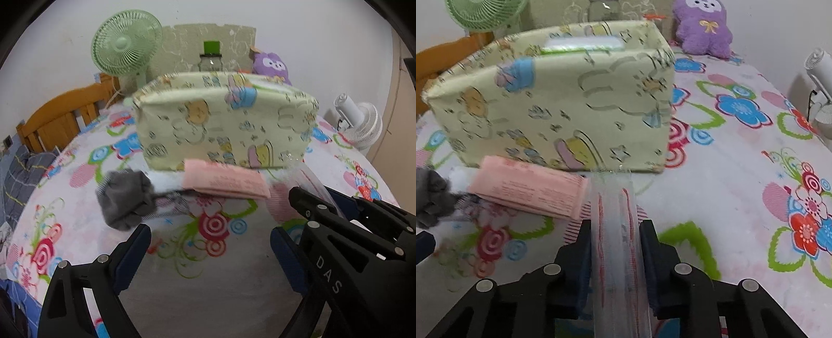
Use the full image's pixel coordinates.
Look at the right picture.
### For this image, is the purple plush toy @ 703,20 less than 790 mm away from the camera? True or false?
true

### Is the distance from the camera to the point at 605,211 greater than the distance to the pink tissue pack @ 531,190? True or false?
false

### At what distance from the camera does the point at 529,156 appear?
166 mm

### How far back from the lens is the point at 566,60?
113 mm

### does the point at 551,188 exceed 97 mm in distance from the camera
True or false?
true

### How much farther away does the point at 702,151 sit than the point at 562,227?
50 mm

### Say how far the purple plush toy @ 703,20 is from the point at 702,151.
389 mm

### Compute the norm of the vector from the point at 799,145 to the pink tissue pack @ 531,190.
285 mm

